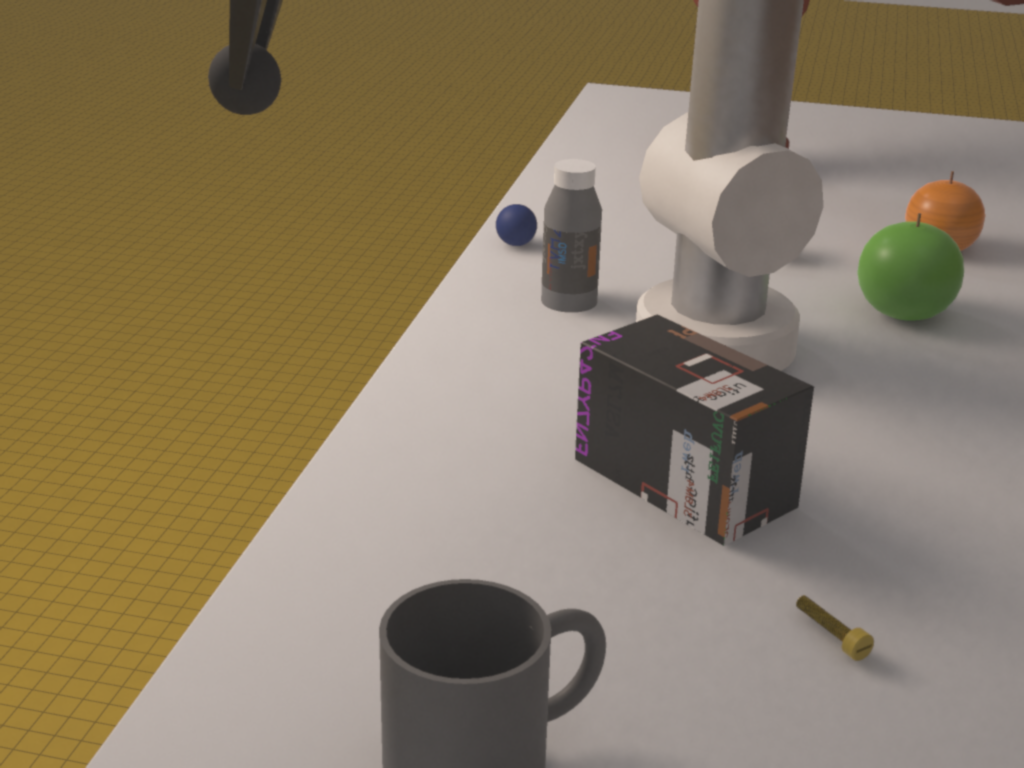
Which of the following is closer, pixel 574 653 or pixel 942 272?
pixel 574 653

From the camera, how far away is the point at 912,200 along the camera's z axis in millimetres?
1210

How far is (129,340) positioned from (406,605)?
82.62 inches

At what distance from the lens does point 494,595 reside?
2.126 feet

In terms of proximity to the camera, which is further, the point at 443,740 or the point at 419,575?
the point at 419,575

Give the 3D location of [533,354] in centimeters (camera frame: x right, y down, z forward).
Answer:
(1.5, -2.1, 103.5)

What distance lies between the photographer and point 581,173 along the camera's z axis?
3.467 ft

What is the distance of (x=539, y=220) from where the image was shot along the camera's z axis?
126.8 centimetres

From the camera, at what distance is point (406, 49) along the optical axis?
4.456m

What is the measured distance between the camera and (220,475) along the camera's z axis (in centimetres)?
222.4

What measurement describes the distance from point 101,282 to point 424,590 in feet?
7.730

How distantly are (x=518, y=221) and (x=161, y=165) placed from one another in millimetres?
2454

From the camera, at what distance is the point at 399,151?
11.807ft

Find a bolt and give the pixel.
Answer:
(850,639)

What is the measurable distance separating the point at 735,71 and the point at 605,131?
575 mm

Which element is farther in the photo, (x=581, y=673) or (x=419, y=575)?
(x=419, y=575)

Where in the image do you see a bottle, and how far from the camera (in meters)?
(571, 239), 1.073 meters

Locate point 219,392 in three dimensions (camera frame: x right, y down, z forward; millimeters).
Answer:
(-489, 14, 2461)

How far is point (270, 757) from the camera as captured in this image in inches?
26.12
